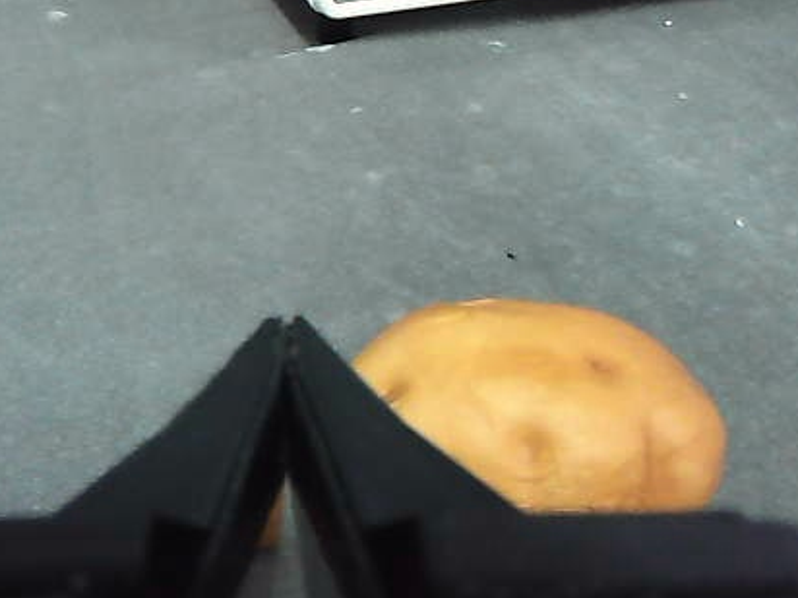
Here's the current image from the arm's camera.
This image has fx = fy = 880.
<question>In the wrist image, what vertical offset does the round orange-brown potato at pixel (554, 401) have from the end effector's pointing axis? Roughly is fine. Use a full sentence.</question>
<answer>To line the gripper up with the round orange-brown potato at pixel (554, 401) in its own frame, it must move 39 mm down.</answer>
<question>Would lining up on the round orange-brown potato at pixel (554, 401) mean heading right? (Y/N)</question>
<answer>Y</answer>
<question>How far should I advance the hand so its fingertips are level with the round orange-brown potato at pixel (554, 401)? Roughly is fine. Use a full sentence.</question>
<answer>The forward offset of the round orange-brown potato at pixel (554, 401) from the gripper's fingertips along the tool axis is 51 mm.</answer>
